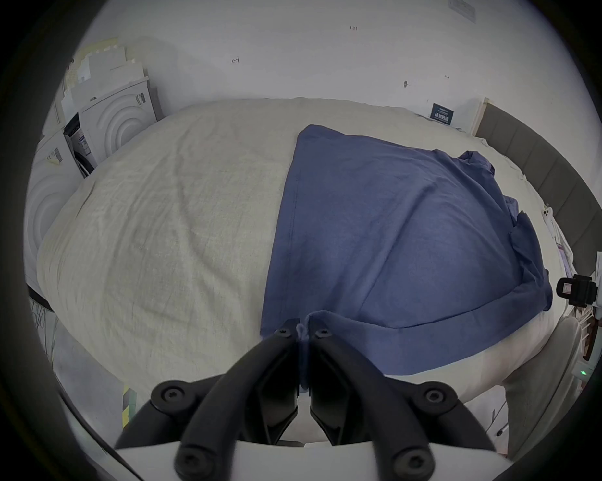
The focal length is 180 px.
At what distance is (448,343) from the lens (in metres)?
0.128

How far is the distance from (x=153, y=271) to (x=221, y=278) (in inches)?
3.81

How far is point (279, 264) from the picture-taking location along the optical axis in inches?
7.16

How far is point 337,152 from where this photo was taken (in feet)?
1.061

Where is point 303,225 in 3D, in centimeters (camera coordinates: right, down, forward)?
(0.3, -1.8, 21.3)

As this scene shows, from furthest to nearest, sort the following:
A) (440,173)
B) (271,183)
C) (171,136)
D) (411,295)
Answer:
(171,136), (440,173), (271,183), (411,295)

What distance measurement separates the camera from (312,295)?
0.161m

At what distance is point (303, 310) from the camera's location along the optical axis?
5.97 inches

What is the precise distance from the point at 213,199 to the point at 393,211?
0.254 m

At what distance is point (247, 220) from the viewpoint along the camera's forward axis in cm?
22.1

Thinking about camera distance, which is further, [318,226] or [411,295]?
[318,226]

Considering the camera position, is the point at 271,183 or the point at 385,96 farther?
the point at 385,96

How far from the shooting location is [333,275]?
173 millimetres

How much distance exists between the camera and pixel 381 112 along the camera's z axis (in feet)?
2.061

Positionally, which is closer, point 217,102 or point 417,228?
point 417,228

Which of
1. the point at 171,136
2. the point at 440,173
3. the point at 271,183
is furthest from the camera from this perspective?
the point at 171,136

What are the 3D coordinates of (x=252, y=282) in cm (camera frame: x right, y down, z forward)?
(-4.7, 4.1, 17.1)

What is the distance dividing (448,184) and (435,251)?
20.6 centimetres

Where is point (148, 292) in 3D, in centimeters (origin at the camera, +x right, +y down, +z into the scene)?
(-17.3, 5.9, 15.7)

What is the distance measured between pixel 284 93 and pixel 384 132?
0.740m

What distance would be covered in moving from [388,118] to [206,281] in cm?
77.3

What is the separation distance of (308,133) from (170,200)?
307 millimetres

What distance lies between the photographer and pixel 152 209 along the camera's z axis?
236 millimetres
